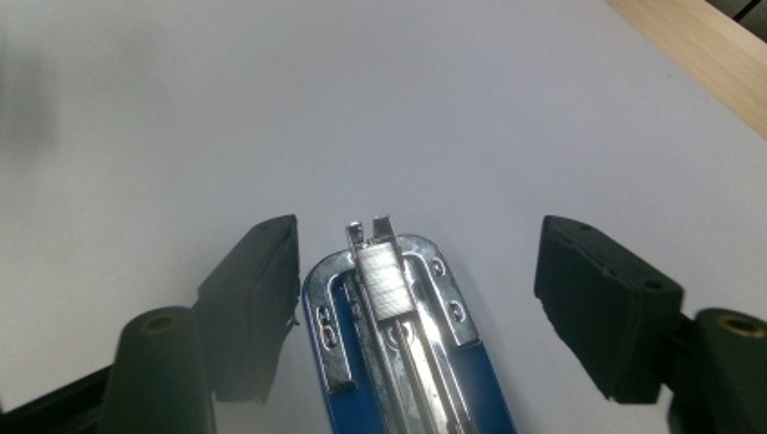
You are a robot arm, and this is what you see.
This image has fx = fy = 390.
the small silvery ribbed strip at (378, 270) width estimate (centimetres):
1.2
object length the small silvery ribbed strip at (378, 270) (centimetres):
2.3
